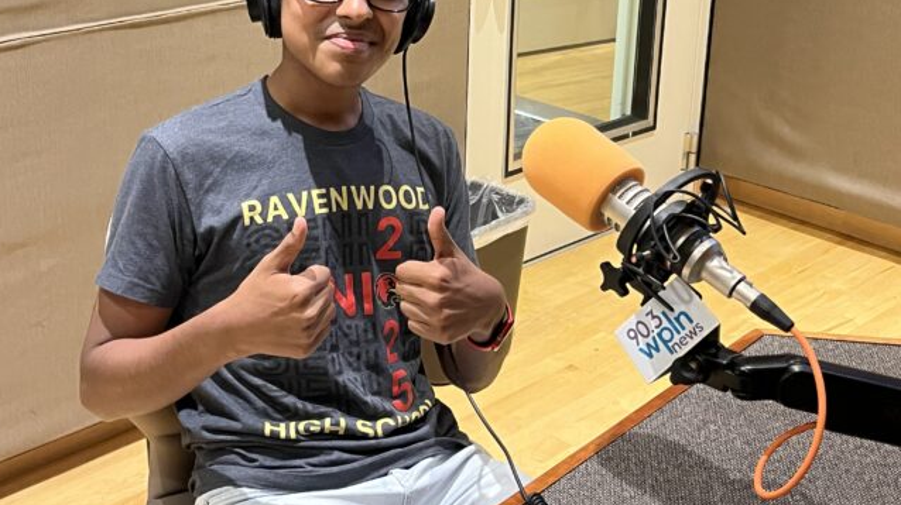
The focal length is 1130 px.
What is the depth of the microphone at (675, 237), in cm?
93.2
